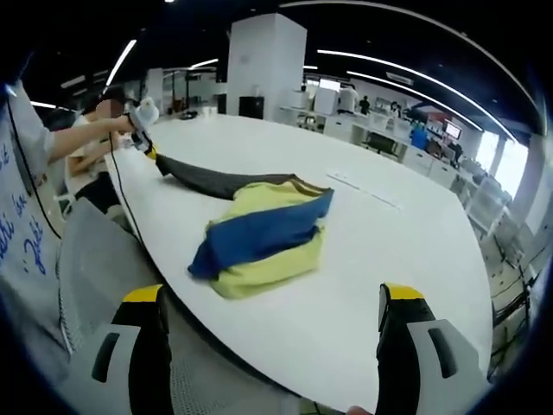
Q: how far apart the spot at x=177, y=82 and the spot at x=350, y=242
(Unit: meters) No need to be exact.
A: I get 7.01 m.
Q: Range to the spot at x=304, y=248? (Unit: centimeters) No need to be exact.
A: Somewhere near 34 cm.
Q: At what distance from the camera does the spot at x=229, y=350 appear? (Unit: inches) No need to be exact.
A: Somewhere near 8 in.
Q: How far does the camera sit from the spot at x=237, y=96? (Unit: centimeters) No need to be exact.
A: About 282 cm.
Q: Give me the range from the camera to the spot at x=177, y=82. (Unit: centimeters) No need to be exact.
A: The spot at x=177, y=82 sits about 457 cm away.
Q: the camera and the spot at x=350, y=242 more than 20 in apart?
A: No.
